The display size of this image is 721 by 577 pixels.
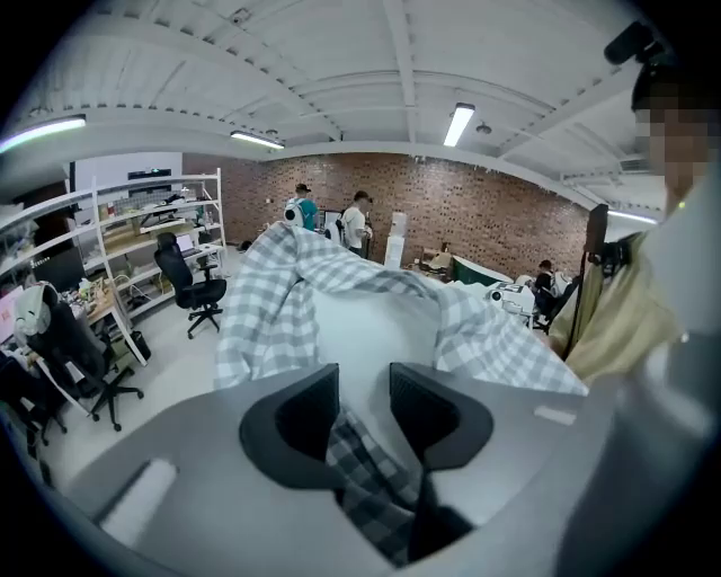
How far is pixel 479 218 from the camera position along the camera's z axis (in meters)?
2.557

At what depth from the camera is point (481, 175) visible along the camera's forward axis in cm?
233.5

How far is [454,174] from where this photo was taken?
2.433 m

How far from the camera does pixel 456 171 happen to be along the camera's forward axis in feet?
7.919

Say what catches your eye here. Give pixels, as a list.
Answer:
- white pillow (373, 327)

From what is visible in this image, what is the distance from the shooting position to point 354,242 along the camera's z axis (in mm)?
2092

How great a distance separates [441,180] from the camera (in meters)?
2.514
